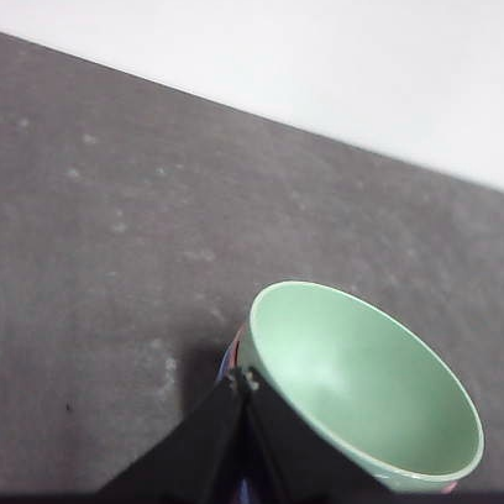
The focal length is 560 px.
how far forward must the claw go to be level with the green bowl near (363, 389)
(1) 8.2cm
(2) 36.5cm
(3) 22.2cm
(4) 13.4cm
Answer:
3
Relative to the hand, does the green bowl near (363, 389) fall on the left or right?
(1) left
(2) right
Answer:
2
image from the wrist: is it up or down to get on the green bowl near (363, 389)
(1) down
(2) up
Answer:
1
